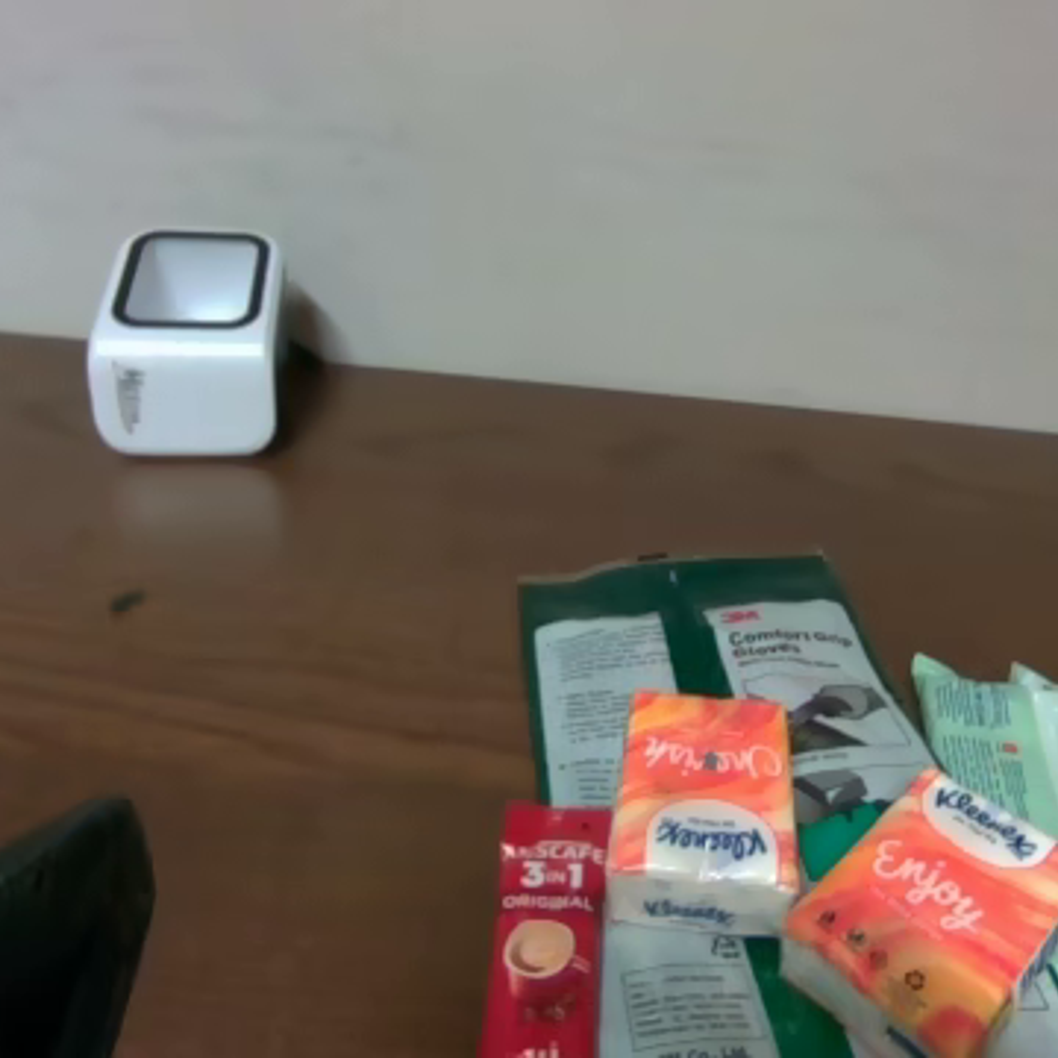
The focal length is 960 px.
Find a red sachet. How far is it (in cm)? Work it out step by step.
Location: (548, 936)
Endpoints: (494, 929), (600, 937)
Size in pixels = √((600 − 494)² + (937 − 929)²) = 106 px
Real size ≈ 2.9 cm
Depth = focal length × real size / size in pixels = 960 × 2.9 / 106 = 26.3 cm
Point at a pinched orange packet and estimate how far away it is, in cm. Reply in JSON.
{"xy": [927, 927], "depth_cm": 23.7}
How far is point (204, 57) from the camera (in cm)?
53.1
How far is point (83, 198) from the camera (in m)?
0.57
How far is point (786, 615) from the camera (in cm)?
38.9
